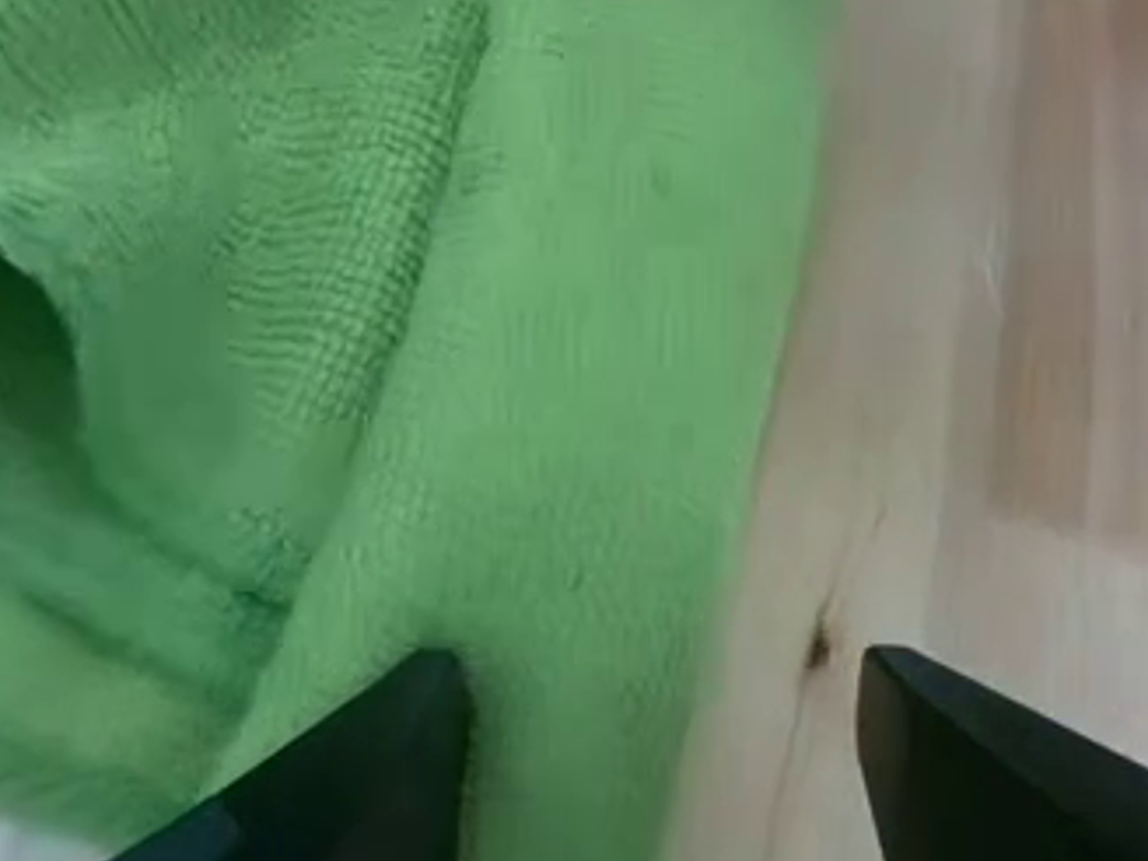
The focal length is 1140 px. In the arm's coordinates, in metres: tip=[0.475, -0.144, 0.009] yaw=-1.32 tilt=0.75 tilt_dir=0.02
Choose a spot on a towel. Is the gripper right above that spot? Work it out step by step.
Towel: pixel (505, 670)
Going straight down, the gripper lands at: (648, 704)
Gap right in the picture ≈ -0.014 m
Gap up in the picture ≈ 0.002 m
Picture right, in the arm's axes = (cos(yaw), sin(yaw)) = (cos(-1.32), sin(-1.32)) = (0.248, -0.969)
Picture up, in the arm's axes = (-sin(yaw), cos(yaw)) = (0.969, 0.248)
Move = gap right × picture right + gap up × picture up = -0.014 × (0.248, -0.969) + 0.002 × (0.969, 0.248) = (-0.002, 0.014) m
New position = tip + move = (0.475, -0.144) + (-0.002, 0.014) = (0.473, -0.130) m
Length of the move = √((-0.002)² + 0.014²) = 0.014 m
Lined up (within 0.02 m)? 0.014 < 0.02, so yes
